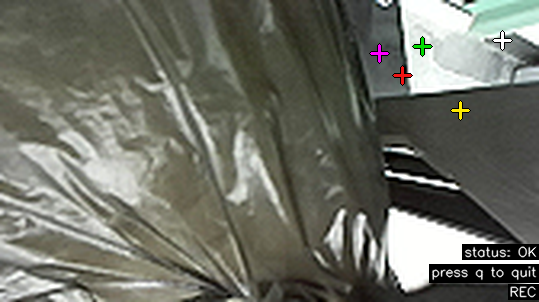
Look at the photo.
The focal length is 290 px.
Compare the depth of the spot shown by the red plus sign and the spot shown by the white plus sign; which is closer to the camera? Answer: spot shown by the red plus sign
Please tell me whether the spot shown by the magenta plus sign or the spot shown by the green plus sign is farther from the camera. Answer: spot shown by the green plus sign
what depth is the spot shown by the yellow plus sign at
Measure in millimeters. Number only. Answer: 128
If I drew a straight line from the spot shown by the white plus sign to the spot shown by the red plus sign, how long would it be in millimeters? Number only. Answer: 842
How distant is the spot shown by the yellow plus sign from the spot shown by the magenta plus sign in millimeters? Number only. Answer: 499
